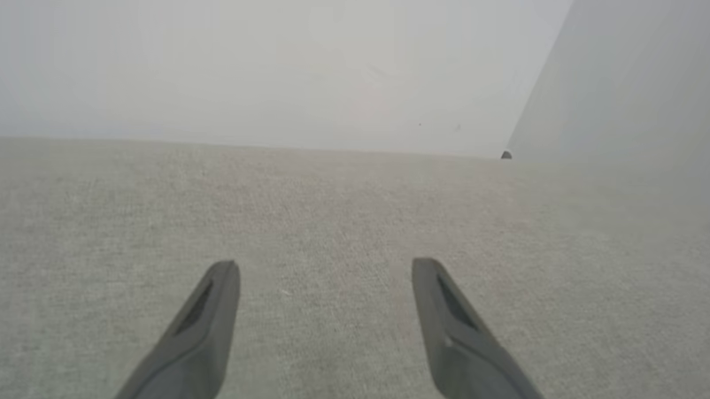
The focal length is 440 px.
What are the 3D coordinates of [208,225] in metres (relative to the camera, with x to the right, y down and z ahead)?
(-0.075, 0.013, 0.220)

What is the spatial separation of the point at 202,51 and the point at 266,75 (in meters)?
0.077

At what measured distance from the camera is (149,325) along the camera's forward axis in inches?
6.35

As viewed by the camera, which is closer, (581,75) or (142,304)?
(142,304)

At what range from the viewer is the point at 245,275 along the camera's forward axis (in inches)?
7.64

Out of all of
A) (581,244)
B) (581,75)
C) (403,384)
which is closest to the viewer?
(403,384)

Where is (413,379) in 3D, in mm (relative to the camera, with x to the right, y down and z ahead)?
(22, 69, 168)

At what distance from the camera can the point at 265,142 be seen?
55.8cm

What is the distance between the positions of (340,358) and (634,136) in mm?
833

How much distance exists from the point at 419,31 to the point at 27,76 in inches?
17.24

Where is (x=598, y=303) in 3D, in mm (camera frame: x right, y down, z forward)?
(128, 55, 235)

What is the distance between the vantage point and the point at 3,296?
6.19 inches

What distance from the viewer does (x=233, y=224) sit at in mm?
224

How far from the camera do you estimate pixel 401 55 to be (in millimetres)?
554

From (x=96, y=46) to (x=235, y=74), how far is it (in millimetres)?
145

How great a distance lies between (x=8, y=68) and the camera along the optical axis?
0.411 metres

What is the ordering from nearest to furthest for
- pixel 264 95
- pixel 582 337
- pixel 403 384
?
1. pixel 403 384
2. pixel 582 337
3. pixel 264 95

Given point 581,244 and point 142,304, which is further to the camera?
point 581,244

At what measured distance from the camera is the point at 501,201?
0.318m

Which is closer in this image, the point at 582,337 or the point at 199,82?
the point at 582,337

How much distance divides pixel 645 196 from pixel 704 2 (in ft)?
1.621

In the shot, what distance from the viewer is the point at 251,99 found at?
0.519m

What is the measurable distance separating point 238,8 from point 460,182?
30.6cm
